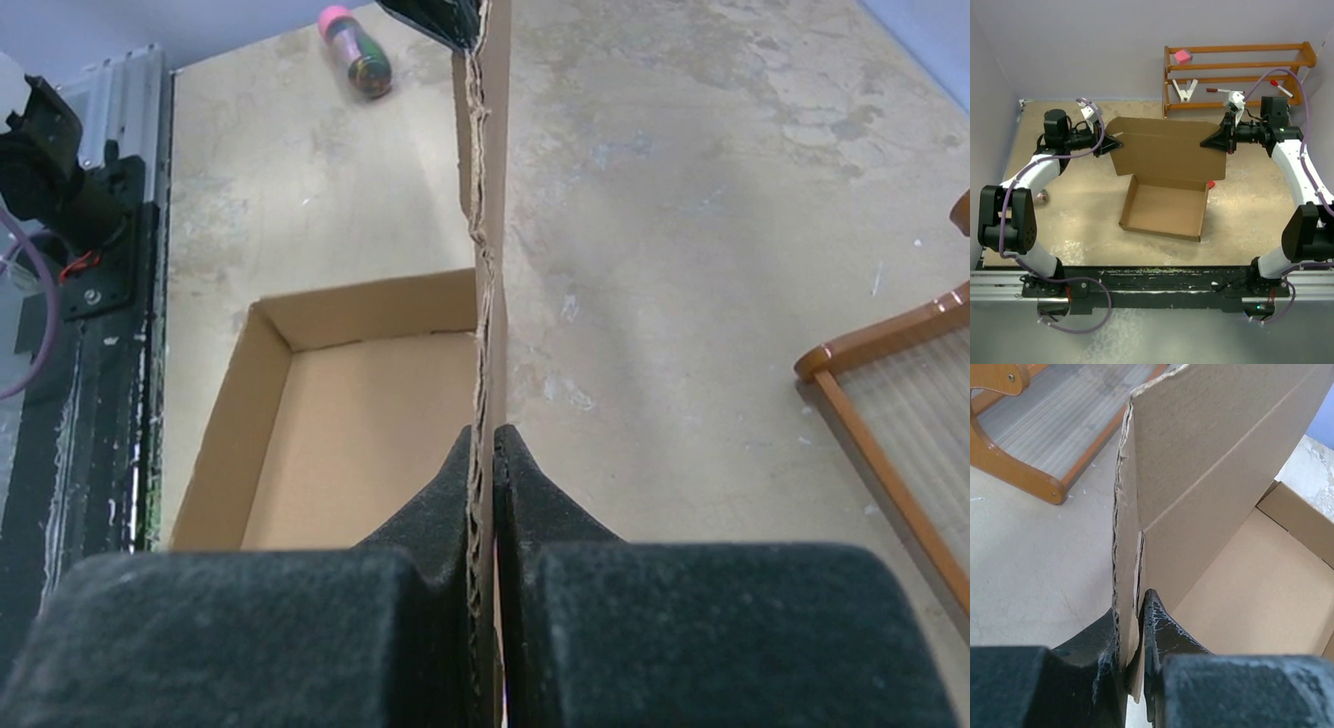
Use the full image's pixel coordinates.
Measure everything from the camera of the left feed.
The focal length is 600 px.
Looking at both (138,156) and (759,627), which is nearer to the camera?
(759,627)

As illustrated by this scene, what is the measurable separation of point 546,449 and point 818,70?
427 millimetres

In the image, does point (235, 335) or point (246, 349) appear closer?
point (246, 349)

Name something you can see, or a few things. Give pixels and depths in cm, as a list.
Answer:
- tray (350, 440): 43.2 cm

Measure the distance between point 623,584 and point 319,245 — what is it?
1.810 ft

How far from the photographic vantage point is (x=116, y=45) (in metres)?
0.716

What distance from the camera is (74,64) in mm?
721

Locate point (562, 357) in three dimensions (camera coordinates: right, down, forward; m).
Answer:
(0.051, -0.011, 0.447)

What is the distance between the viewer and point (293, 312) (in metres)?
0.446

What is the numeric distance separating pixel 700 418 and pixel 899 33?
16.70 inches

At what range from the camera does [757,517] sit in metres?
0.371

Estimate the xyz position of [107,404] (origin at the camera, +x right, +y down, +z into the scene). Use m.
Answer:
(-0.329, 0.027, 0.498)

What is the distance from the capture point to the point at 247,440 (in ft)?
1.379

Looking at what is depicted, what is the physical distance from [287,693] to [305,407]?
445mm

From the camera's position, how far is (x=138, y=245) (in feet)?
1.881

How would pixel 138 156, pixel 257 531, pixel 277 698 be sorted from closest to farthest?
pixel 277 698, pixel 257 531, pixel 138 156

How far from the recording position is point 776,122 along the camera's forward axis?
0.510 meters

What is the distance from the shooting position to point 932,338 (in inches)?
15.62
